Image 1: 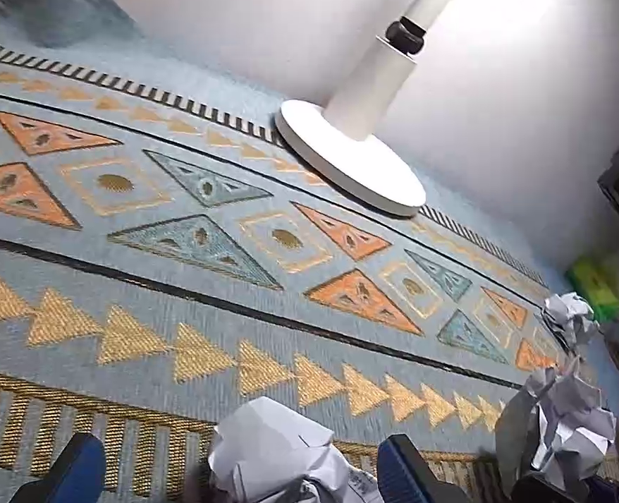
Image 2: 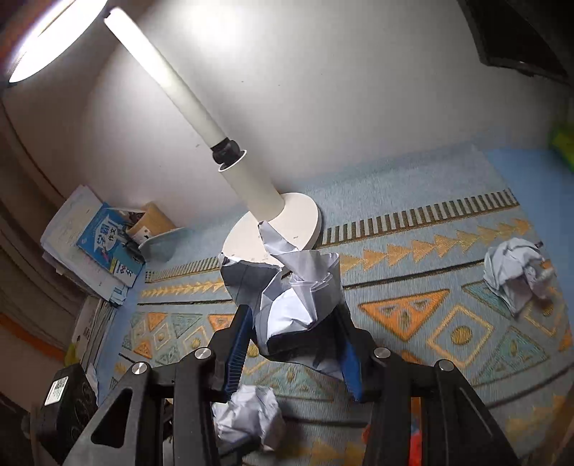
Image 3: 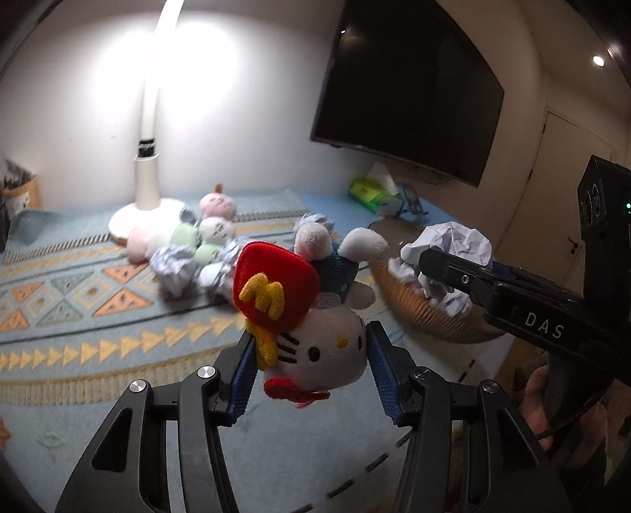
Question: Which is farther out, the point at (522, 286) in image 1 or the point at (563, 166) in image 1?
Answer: the point at (563, 166) in image 1

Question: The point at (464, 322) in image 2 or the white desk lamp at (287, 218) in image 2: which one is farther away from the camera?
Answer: the white desk lamp at (287, 218) in image 2

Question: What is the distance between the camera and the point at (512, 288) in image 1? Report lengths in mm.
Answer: 427 mm

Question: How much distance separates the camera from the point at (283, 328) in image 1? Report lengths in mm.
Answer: 191 mm

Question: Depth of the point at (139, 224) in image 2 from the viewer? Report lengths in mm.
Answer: 383 mm

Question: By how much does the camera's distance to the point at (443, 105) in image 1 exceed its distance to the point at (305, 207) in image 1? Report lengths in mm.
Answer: 189 mm

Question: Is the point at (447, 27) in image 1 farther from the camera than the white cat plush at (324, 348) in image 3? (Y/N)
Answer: Y

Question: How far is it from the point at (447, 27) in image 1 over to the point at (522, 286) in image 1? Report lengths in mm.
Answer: 296 mm

